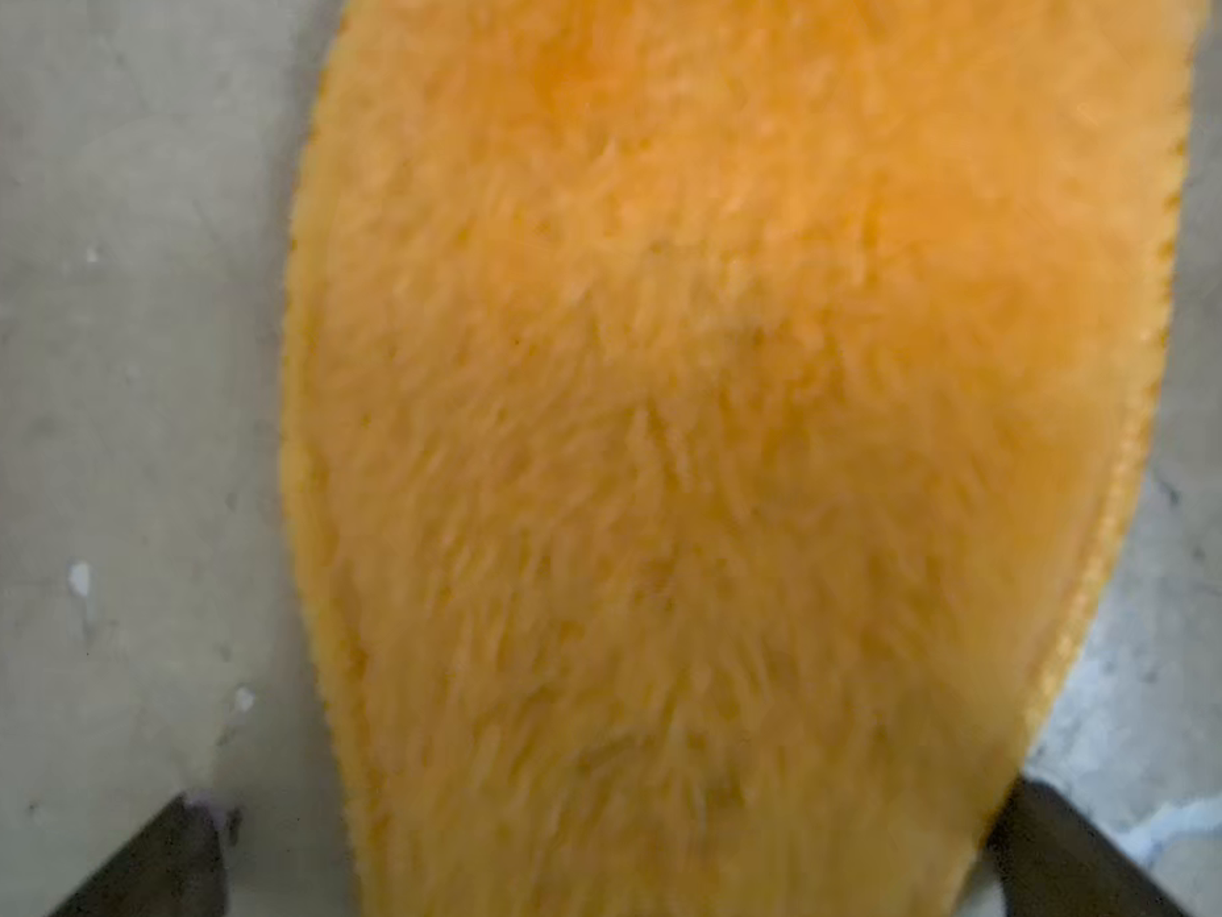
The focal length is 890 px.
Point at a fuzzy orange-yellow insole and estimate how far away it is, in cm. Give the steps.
Location: (735, 220)
Edge pixels: (288, 314), (1152, 390)
Span in the image = sqrt((1152 - 288)**2 + (390 - 314)**2) = 867 px
True span ~ 7.8 cm
Distance = focal length * true span / span in the image = 890 * 7.8 / 867 = 8.0 cm
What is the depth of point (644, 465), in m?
0.081
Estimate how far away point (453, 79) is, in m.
0.075
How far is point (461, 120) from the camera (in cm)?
7.6
